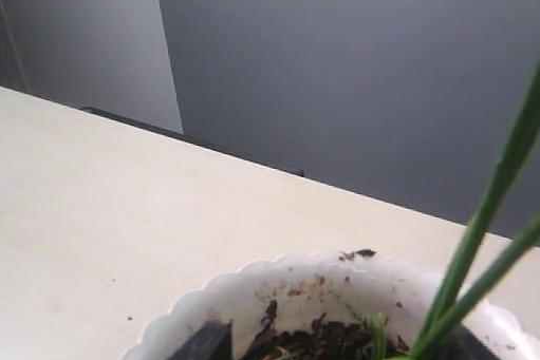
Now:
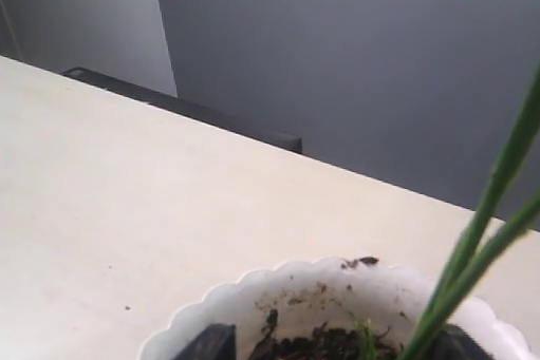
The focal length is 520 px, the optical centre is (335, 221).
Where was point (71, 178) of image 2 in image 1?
[76, 200]
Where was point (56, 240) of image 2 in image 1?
[60, 256]
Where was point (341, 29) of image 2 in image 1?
[340, 63]
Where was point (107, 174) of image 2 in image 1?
[112, 195]
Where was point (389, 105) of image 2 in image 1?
[388, 134]
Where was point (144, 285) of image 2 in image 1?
[146, 297]
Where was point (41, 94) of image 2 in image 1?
[50, 124]
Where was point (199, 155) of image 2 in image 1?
[202, 177]
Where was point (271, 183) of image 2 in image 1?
[272, 201]
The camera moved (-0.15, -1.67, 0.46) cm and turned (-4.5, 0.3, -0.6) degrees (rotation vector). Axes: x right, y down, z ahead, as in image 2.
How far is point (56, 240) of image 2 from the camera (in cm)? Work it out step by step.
Match in image 1: (60, 256)
Lens distortion: small
With the camera's turn undone = (60, 256) rotated by (4.5, -0.3, 0.6) degrees = (57, 212)
Parallax in y = 212 - 240 = -28 px
Pixels from centre = 212 - 221 = -9 px
Depth = (focal length * move down - pixels from centre * move ahead) / parallax = (520 * (-1.67) - (-9) * 0.46) / (-28) = (-868.4 - (-4.14)) / (-28) = -864.26 / (-28) = 30.9 cm
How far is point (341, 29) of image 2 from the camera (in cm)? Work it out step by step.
Match in image 1: (340, 63)
Lens distortion: small
With the camera's turn undone = (340, 63) rotated by (4.5, -0.3, 0.6) degrees = (339, 17)
Parallax in y = 17 - 29 = -12 px
Pixels from centre = 17 - 221 = -204 px
Depth = (focal length * move down - pixels from centre * move ahead) / parallax = (520 * (-1.67) - (-204) * 0.46) / (-12) = (-868.4 - (-93.84)) / (-12) = -774.56 / (-12) = 64.5 cm
